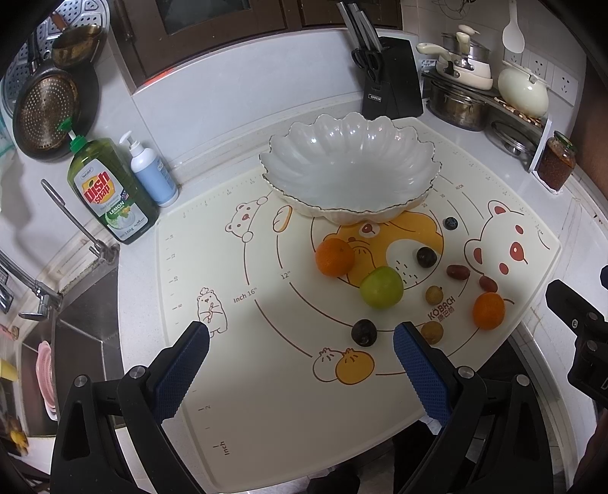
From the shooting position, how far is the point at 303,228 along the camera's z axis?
339 mm

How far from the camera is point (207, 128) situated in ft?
1.378

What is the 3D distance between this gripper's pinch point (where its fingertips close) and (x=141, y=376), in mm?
90

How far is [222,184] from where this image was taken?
43.6cm

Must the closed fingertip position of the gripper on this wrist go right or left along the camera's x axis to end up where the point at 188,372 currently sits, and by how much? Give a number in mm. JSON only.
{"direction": "left", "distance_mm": 48}

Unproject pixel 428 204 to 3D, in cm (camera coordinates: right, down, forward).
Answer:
(20.5, -8.6, 33.0)

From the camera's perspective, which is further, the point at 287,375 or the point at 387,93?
the point at 387,93

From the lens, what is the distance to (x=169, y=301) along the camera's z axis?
30.5 centimetres

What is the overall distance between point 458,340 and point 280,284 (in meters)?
0.232

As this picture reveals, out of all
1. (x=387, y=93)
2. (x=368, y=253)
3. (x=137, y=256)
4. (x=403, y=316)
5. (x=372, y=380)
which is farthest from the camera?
(x=387, y=93)

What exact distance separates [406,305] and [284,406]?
0.178 m

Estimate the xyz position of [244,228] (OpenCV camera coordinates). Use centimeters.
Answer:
(-8.9, -4.7, 35.8)

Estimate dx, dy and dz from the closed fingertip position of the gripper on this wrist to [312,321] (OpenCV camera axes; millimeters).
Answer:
(14, 38, 132)

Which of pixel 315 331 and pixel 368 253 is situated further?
pixel 368 253

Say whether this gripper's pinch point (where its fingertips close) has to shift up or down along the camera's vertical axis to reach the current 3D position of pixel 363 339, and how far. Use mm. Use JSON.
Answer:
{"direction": "down", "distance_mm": 49}

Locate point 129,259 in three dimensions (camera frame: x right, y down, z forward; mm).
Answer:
(-341, 2, 373)

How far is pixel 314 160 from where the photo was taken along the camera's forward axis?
0.409m

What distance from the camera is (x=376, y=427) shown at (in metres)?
0.185

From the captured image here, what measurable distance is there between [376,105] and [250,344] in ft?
1.867

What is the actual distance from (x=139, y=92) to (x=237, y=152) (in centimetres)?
27.1

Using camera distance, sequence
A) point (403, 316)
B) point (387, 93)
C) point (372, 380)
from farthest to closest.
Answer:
point (387, 93) → point (403, 316) → point (372, 380)

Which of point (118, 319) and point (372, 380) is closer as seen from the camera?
point (372, 380)

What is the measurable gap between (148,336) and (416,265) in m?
0.392

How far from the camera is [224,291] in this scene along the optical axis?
30.2 cm

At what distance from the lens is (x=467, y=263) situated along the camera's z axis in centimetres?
26.4

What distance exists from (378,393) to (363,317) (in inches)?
3.53

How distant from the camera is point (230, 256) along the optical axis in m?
0.332
